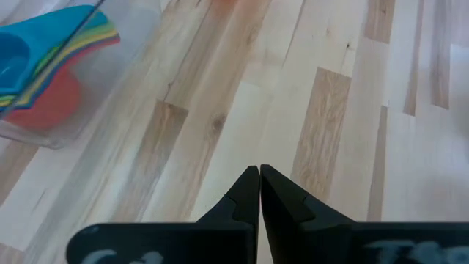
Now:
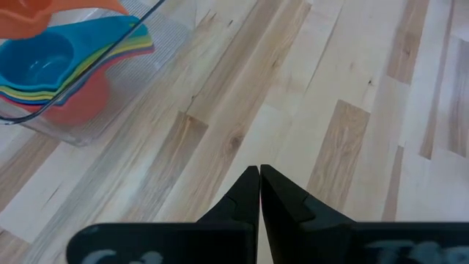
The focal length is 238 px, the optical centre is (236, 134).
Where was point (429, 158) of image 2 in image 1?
[413, 114]
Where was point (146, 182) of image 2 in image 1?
[133, 175]
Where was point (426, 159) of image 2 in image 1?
[410, 116]
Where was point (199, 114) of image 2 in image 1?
[178, 100]
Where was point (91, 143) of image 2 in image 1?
[71, 144]
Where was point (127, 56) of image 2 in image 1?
[91, 49]
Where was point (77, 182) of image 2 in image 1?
[62, 185]
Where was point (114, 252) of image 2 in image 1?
on the gripper
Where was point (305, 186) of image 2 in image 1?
[293, 160]
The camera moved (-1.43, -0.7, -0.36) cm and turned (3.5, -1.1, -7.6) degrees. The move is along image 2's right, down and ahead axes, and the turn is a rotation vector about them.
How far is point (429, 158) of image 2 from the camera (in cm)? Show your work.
Same point in image 1: (413, 114)
Lens distortion: small
Corrected for the turn = (413, 114) rotated by (-3.5, 1.1, 7.6) degrees = (420, 153)
Parallax in x = 420 - 429 = -9 px, too small to triangulate
Depth ≈ 29.8 cm
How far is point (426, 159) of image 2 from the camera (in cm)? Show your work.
Same point in image 1: (410, 116)
Lens distortion: small
Corrected for the turn = (410, 116) rotated by (-3.5, 1.1, 7.6) degrees = (417, 154)
Parallax in x = 417 - 426 = -9 px, too small to triangulate
Depth ≈ 29.7 cm
